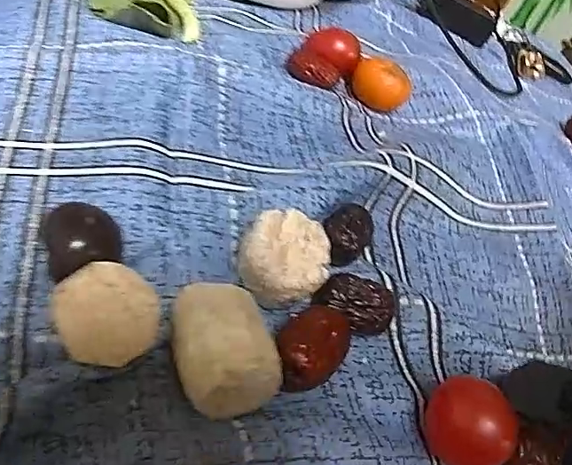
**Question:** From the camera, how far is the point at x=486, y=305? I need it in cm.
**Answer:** 23.2 centimetres.

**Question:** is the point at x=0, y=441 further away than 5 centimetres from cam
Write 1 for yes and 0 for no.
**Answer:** 1

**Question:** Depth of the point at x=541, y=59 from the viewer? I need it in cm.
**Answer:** 51.7 centimetres.

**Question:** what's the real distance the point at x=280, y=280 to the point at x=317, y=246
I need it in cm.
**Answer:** 1.7 centimetres.

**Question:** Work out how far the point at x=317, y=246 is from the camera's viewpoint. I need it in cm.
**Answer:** 17.7 centimetres.

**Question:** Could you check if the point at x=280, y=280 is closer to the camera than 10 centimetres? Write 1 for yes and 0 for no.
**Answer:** 0

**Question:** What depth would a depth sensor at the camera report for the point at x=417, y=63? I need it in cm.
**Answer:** 34.7 centimetres.

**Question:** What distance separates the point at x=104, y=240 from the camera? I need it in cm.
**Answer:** 15.8 centimetres.

